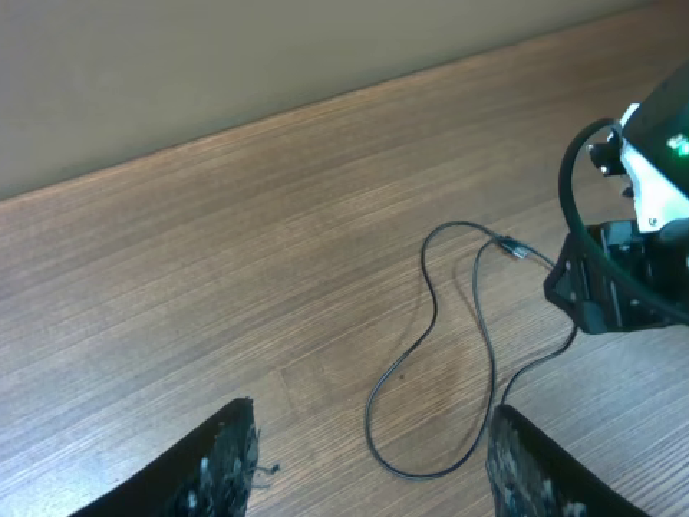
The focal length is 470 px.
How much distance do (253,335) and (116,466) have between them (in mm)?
155

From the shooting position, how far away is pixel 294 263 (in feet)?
1.61

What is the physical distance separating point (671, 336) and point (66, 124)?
2.165 ft

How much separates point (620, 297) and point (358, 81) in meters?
0.45

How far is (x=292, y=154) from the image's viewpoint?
546 millimetres

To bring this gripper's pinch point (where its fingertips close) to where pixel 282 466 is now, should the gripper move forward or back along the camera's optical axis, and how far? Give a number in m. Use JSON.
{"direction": "forward", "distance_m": 0.316}

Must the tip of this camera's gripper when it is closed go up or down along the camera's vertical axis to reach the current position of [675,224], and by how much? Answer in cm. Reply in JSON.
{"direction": "up", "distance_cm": 5.3}

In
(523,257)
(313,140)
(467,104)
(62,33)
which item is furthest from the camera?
(467,104)

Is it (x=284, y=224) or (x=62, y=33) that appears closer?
(x=62, y=33)

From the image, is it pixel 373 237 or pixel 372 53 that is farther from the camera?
pixel 372 53

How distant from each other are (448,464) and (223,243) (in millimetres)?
310

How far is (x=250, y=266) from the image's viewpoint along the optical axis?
1.597 ft

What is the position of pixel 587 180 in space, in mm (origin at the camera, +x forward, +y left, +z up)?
(551, -300, 97)

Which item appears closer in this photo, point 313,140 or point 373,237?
point 373,237

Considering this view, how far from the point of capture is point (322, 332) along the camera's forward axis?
461 mm

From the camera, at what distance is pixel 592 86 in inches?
24.30

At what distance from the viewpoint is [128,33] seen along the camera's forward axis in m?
0.42

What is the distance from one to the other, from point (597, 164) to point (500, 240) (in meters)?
0.22

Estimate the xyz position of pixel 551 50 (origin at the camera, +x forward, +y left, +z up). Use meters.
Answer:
(0.642, -0.296, 0.297)

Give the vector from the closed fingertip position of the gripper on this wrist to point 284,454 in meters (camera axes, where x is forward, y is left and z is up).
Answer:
(0.320, 0.058, -0.139)

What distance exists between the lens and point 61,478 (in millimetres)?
402

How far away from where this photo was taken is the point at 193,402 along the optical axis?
0.43m

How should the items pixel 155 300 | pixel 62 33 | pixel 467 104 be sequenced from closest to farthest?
pixel 62 33 < pixel 155 300 < pixel 467 104

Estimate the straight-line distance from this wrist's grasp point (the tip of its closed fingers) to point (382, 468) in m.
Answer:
0.35

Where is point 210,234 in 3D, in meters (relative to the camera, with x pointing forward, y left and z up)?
(0.499, 0.140, 0.025)

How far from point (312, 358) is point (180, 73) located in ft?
1.03

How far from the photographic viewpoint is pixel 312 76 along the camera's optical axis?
1.830ft
